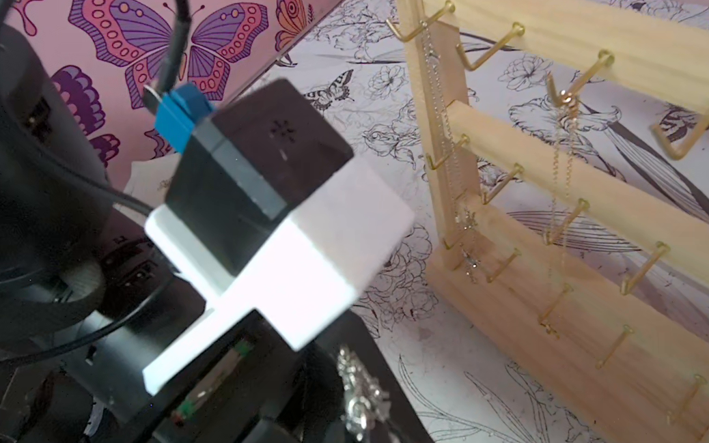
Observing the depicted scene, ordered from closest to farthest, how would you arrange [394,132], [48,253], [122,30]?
[48,253] < [394,132] < [122,30]

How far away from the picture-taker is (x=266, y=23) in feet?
2.545

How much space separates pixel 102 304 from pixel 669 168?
0.466m

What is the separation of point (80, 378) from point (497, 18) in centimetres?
23.4

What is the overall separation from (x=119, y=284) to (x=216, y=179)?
9.3cm

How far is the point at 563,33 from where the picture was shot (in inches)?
7.24

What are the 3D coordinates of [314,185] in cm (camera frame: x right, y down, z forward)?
(-1.0, -0.9, 11.8)

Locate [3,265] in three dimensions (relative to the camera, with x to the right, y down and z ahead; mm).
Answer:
(-114, 13, 152)

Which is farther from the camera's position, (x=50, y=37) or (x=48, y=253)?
(x=50, y=37)

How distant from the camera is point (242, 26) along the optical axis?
2.458 ft

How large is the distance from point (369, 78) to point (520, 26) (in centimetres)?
44.6

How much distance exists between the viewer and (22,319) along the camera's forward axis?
0.160 m

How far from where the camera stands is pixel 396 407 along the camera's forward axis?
18.1 centimetres

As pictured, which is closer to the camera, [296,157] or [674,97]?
[296,157]

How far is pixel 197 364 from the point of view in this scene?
160 mm

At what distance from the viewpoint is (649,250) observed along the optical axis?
22.7cm

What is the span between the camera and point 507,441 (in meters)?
0.351
